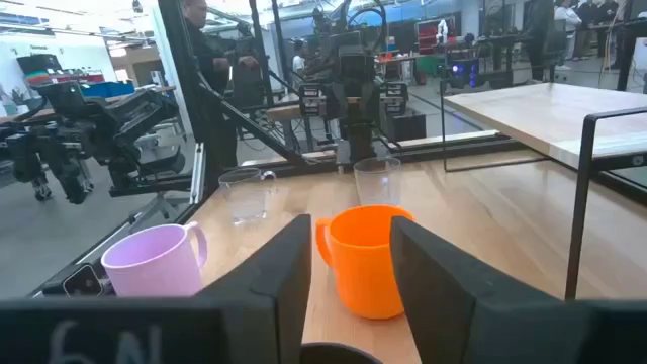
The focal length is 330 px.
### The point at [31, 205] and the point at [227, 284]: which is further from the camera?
the point at [31, 205]

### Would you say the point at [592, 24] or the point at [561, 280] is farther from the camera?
the point at [592, 24]

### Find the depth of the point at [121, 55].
3.55 m

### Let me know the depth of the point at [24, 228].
2.52 m

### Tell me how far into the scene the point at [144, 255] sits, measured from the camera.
0.37 m

